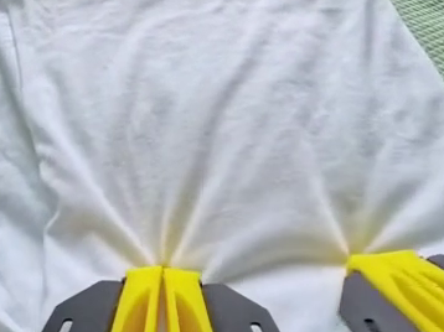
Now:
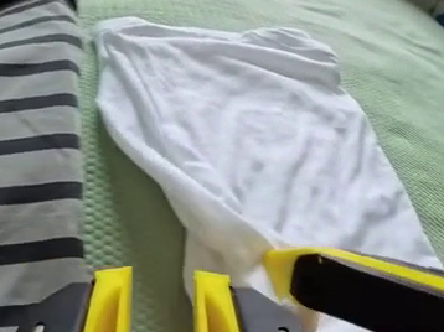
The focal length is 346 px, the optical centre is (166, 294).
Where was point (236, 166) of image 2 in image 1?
[128, 112]
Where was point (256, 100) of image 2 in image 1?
[180, 4]
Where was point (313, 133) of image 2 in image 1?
[275, 25]
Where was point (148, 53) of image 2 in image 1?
[26, 0]
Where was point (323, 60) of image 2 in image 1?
out of view
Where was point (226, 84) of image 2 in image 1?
out of view
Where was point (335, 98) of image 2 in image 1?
out of view
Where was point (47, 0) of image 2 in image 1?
out of view
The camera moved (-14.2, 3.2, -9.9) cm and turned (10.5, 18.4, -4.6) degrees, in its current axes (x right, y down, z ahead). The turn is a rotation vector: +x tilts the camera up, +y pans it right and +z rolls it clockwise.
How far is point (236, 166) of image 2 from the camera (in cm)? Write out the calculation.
In image 1: (128, 112)
Lens distortion: too large to triangulate
Estimated depth ≈ 30.1 cm
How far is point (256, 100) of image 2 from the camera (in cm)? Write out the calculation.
In image 1: (180, 4)
Lens distortion: too large to triangulate
Estimated depth ≈ 34.2 cm
